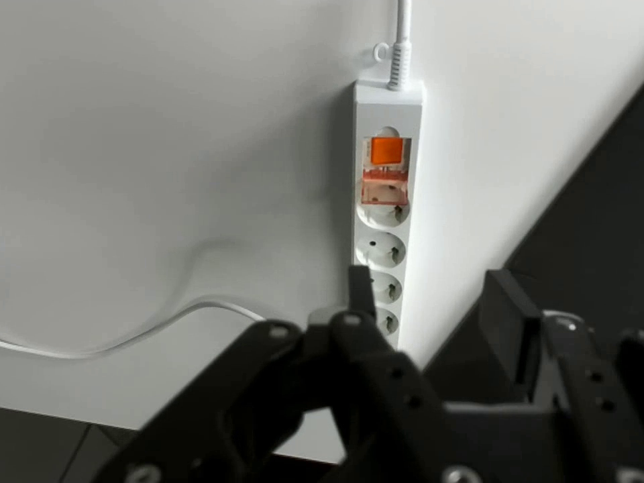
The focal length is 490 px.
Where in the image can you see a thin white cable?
[69, 354]

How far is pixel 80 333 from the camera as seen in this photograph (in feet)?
1.87

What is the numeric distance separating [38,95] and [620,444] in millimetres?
437

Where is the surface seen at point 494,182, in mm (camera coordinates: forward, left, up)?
(397, -141, 49)

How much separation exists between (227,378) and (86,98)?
1.172ft

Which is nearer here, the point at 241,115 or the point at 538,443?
the point at 538,443

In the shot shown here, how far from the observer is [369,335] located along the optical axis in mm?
119

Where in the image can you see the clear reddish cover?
[384, 192]

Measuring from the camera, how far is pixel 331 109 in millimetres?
373

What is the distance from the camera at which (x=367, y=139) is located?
13.65 inches

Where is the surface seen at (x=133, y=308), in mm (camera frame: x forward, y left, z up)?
(535, 202, -72)

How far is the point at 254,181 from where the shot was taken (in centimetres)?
42.0

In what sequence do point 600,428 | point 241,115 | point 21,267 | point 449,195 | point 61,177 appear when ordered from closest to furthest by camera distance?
point 600,428
point 241,115
point 449,195
point 61,177
point 21,267

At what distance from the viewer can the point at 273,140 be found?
1.291 feet

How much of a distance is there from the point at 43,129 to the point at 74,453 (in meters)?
1.49

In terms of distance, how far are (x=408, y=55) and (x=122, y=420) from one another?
0.61m

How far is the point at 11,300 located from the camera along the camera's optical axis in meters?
0.55

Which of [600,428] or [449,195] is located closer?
[600,428]

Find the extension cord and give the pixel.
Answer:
(384,229)

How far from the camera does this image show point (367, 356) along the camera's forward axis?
0.339 feet
